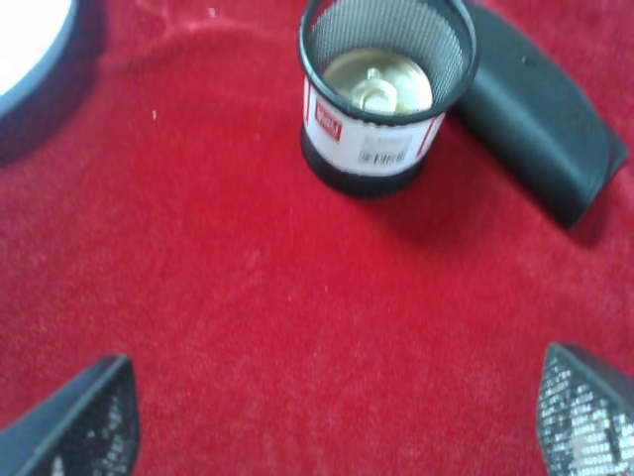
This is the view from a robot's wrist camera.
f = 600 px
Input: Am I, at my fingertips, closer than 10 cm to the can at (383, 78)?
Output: Nope
